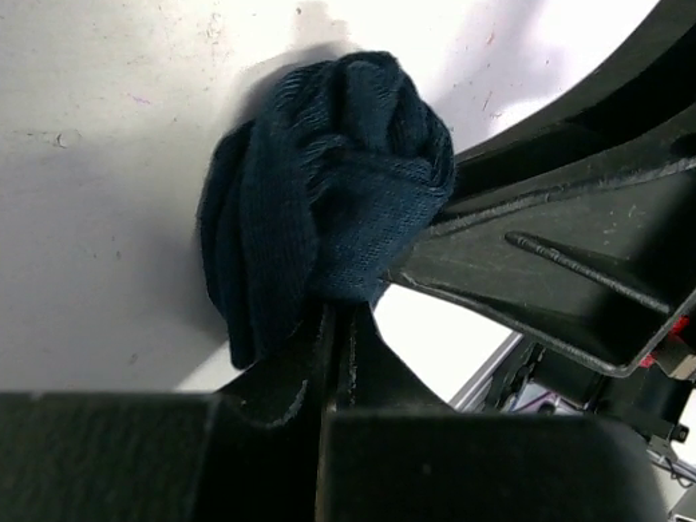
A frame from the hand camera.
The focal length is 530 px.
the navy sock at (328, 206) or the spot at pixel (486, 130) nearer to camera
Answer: The navy sock at (328, 206).
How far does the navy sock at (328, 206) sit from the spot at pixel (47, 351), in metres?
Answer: Looks like 0.064 metres.
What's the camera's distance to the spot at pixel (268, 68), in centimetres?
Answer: The depth is 11.7 centimetres.
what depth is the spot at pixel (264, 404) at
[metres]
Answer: The camera is 0.074 metres from the spot at pixel (264, 404).
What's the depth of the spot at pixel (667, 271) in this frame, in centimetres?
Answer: 13.6 centimetres, roughly.
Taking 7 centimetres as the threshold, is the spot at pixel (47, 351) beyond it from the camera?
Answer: yes
